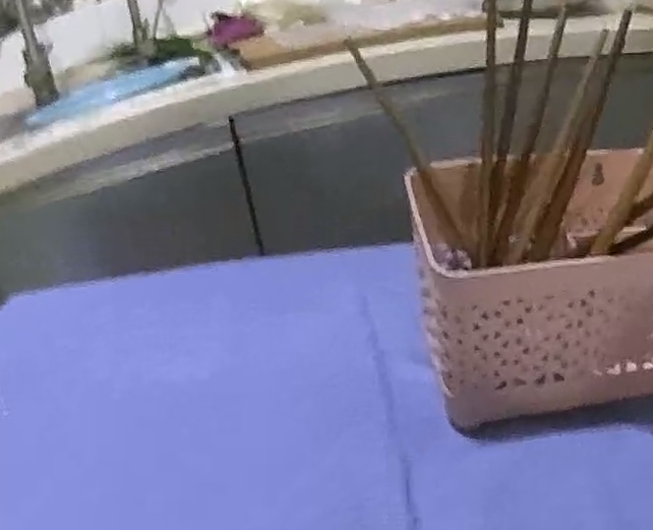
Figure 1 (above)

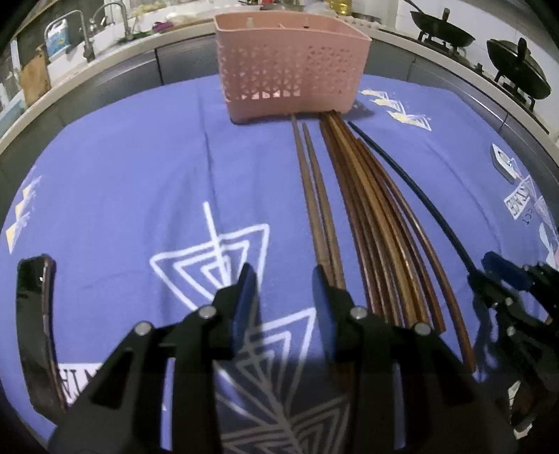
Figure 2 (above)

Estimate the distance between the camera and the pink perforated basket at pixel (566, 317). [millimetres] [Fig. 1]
approx. 292 millimetres

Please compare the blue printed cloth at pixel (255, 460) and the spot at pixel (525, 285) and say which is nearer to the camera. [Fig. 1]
the spot at pixel (525, 285)

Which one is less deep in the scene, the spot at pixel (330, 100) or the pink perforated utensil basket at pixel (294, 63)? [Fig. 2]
the pink perforated utensil basket at pixel (294, 63)

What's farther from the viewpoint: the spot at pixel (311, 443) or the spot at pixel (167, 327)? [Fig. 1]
the spot at pixel (167, 327)

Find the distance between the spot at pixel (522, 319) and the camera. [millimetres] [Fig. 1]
approx. 292 millimetres

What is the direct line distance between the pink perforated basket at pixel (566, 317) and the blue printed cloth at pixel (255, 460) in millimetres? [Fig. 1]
approx. 183 millimetres

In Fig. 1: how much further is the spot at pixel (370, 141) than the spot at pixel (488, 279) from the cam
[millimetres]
approx. 561 millimetres

